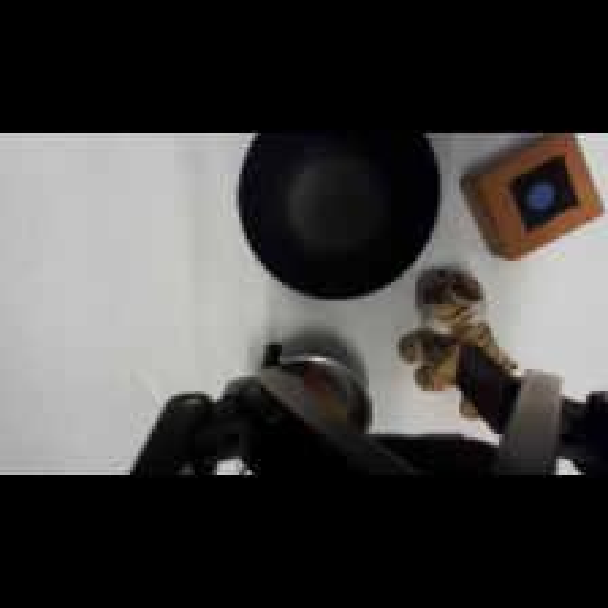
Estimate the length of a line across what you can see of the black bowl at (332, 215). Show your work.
Real size ≈ 17.3 cm
Opposite edges: (242, 215), (435, 215)
Size in pixels = 435 − 242 = 193 px
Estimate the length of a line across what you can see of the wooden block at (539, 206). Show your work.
Real size ≈ 8.5 cm
Opposite edges: (516, 159), (556, 239)
Size in pixels = √((556 − 516)² + (239 − 159)²) = 89 px
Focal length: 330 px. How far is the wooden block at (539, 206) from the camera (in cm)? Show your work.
Distance = focal length × real size / size in pixels = 330 × 8.5 / 89 = 31.5 cm
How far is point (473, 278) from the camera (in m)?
0.326
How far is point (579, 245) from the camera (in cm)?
34.4
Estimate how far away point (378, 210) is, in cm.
34.3
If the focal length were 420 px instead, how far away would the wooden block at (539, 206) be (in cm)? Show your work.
Distance = focal length × real size / size in pixels = 420 × 8.5 / 89 = 40.1 cm
